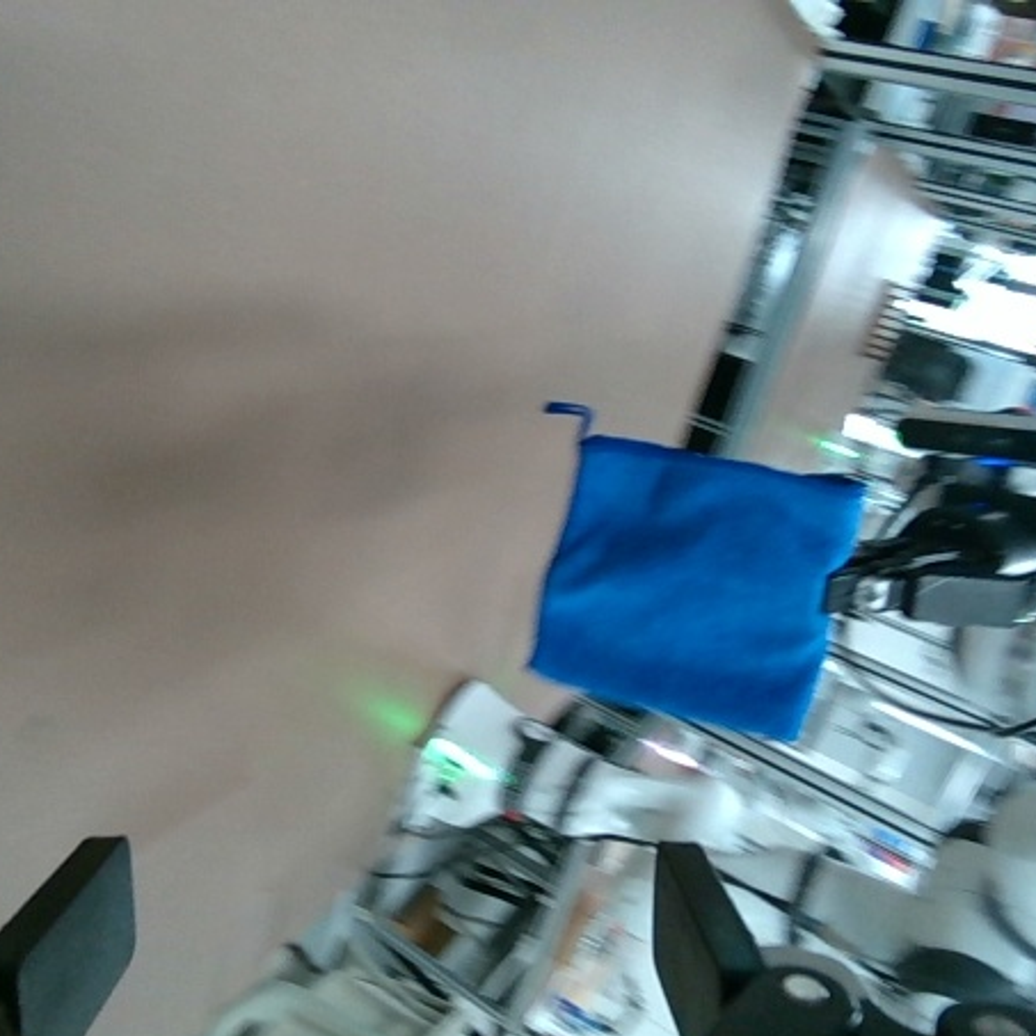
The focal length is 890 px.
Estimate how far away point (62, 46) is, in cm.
41.6
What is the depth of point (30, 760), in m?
0.584
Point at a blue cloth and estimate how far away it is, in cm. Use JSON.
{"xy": [694, 561], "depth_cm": 54.1}
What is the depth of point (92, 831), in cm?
66.7
